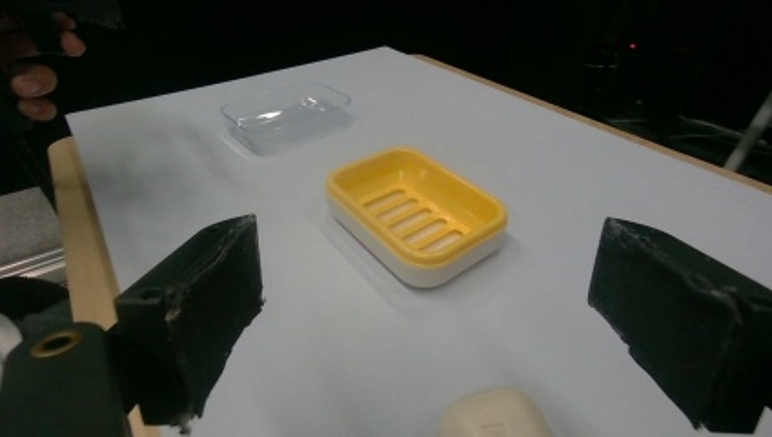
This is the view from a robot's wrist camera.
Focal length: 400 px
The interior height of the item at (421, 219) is 26 millimetres.
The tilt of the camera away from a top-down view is 51°.
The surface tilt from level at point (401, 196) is 6°.
